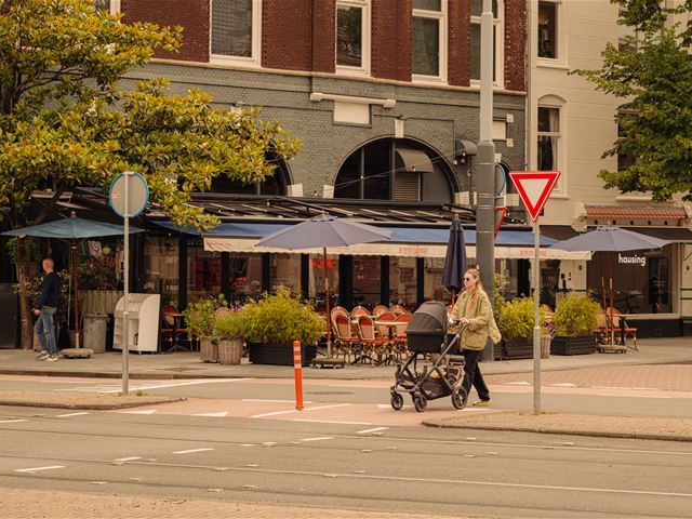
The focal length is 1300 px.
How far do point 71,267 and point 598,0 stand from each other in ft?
61.3

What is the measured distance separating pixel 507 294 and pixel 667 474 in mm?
23689

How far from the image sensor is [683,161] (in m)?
34.1

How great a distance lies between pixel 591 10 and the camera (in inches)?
1483

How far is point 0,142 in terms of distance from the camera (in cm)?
2527

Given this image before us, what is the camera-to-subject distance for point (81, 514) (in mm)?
8832

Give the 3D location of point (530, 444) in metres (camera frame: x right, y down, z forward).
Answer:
(1.89, 1.90, 13.36)

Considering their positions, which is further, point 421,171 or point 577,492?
point 421,171

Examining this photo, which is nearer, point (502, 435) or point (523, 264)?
point (502, 435)

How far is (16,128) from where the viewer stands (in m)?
25.2

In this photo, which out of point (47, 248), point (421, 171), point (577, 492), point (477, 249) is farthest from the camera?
point (421, 171)

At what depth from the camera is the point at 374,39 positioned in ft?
111

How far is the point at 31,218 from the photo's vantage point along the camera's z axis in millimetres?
29032

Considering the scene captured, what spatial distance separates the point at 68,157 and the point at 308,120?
31.9 feet

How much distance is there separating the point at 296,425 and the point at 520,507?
19.8 feet

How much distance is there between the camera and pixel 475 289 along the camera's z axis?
16.9 meters

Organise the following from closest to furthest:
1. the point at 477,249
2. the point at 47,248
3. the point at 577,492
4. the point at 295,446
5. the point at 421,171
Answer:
1. the point at 577,492
2. the point at 295,446
3. the point at 477,249
4. the point at 47,248
5. the point at 421,171

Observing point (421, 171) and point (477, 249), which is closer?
point (477, 249)

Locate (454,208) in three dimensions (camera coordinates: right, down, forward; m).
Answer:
(2.89, -1.37, 34.64)

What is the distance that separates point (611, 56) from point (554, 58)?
2680mm

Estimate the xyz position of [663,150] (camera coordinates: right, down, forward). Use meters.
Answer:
(8.25, -2.82, 33.90)

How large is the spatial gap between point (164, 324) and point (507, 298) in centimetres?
1017

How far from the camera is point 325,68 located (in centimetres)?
3315
